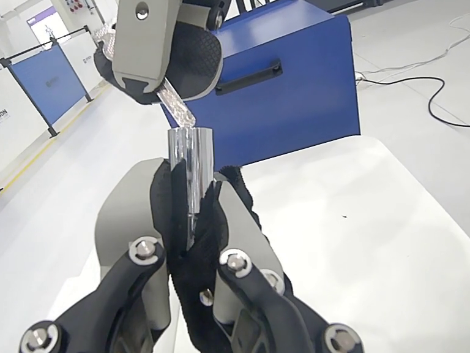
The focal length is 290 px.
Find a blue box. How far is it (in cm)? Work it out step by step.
Position in the image: (262, 110)
Edge pixels: (201, 98), (352, 57)
Size in pixels = sqrt((352 - 201)^2 + (98 - 57)^2) = 156 px
Physical size: about 30.7 cm
Depth = focal length * physical size / size in pixels = 290 * 30.7 / 156 = 57.1 cm
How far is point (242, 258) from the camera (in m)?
0.091
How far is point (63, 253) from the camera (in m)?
1.768
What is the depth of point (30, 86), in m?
4.087
